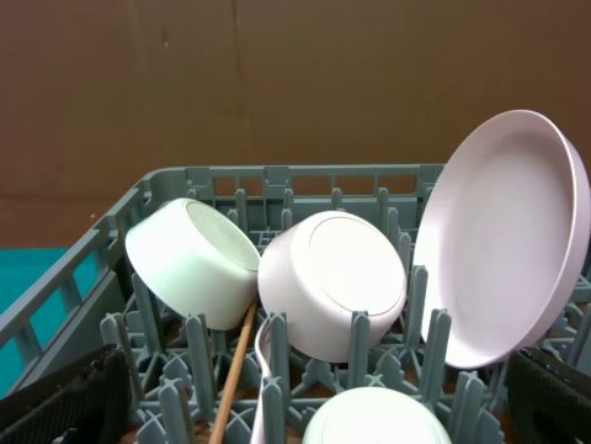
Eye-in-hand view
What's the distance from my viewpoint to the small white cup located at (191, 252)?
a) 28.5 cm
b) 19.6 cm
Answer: a
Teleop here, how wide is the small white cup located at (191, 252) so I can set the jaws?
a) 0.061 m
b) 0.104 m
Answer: b
